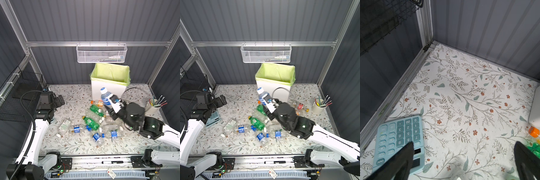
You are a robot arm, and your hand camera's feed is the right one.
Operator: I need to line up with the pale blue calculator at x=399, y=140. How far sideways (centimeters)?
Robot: Left by 17.6 centimetres
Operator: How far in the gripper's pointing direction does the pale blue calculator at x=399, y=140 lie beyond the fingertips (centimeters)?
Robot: 13.2 centimetres
